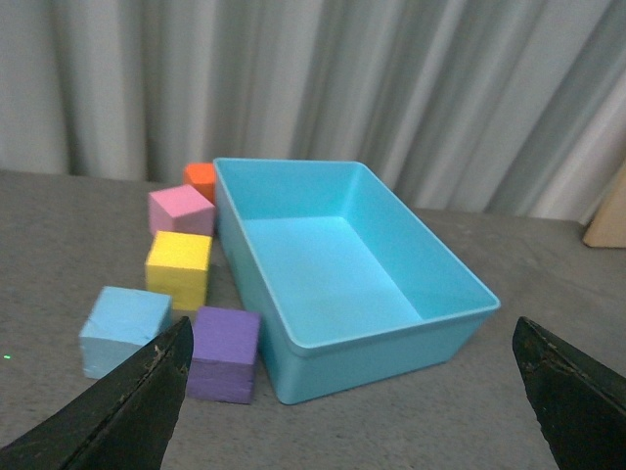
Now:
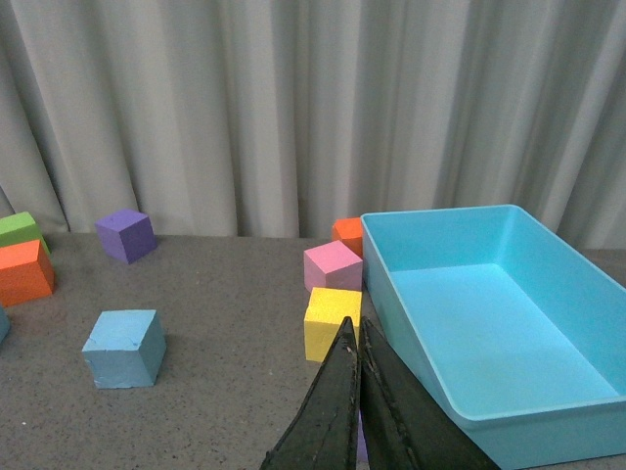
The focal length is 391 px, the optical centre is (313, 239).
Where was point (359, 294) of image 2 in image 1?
[209, 239]
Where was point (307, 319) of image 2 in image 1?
[150, 263]
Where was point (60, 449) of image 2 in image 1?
out of view
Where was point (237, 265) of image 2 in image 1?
[67, 207]
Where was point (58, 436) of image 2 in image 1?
out of view
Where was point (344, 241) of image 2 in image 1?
[195, 186]
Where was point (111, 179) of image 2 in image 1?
out of view
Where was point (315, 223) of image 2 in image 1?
[166, 166]
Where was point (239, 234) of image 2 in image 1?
[70, 172]
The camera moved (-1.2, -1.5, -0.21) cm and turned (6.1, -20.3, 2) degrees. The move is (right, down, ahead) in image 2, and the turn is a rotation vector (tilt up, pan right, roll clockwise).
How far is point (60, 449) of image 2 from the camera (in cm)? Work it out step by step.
In image 1: out of view, so can't triangulate
Depth ≈ 36.2 cm
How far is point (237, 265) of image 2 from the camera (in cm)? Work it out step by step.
In image 1: (67, 207)
Lens distortion: small
With the camera's turn undone = (67, 207) rotated by (-6.1, 20.3, -2) degrees = (231, 256)
Parallax in y = 256 - 265 = -9 px, too small to triangulate
Depth ≈ 62.1 cm
